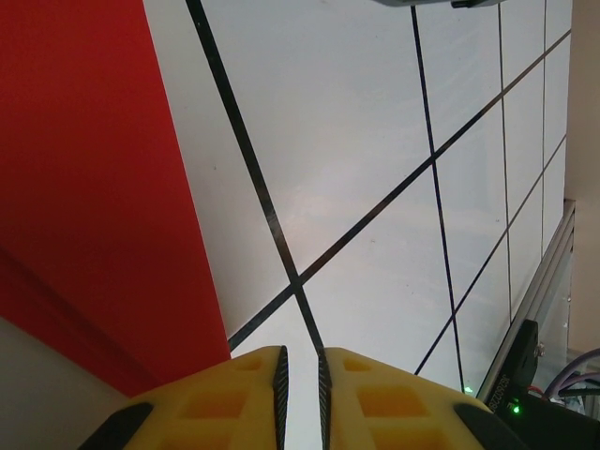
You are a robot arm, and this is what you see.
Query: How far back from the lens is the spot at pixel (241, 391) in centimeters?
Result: ~6.9 centimeters
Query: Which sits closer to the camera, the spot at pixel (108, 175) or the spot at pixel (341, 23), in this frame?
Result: the spot at pixel (108, 175)
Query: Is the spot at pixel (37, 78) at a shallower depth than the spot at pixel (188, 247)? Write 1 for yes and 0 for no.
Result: 1
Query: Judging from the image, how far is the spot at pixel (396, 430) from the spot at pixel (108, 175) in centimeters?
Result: ~6.9 centimeters
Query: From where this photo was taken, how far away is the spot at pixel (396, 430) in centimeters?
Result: ~5.7 centimeters
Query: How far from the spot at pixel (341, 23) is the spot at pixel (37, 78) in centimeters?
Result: ~9.0 centimeters
